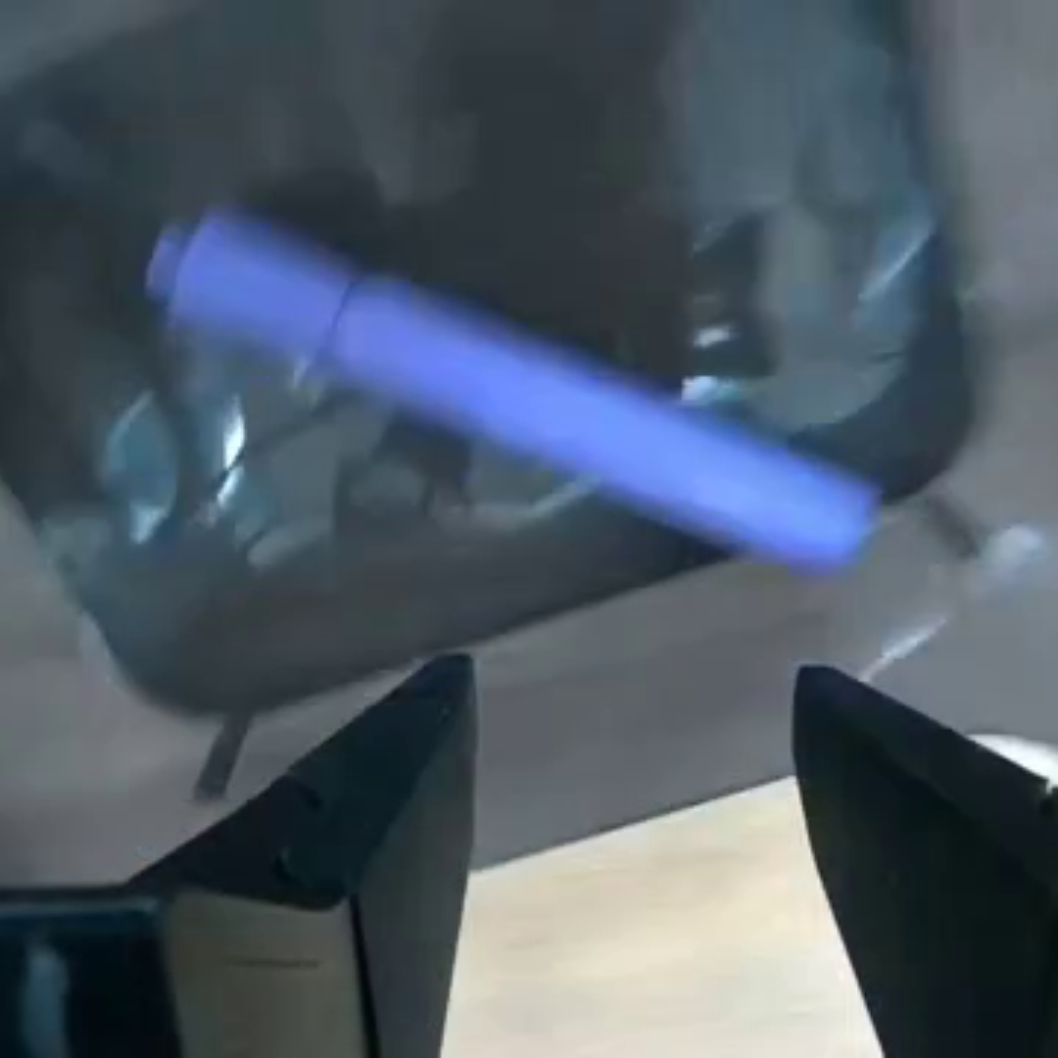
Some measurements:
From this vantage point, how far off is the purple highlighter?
Approximately 16.1 cm.

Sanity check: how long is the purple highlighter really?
Best guess, 13.4 cm.

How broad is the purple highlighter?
I'd say 2.0 cm.

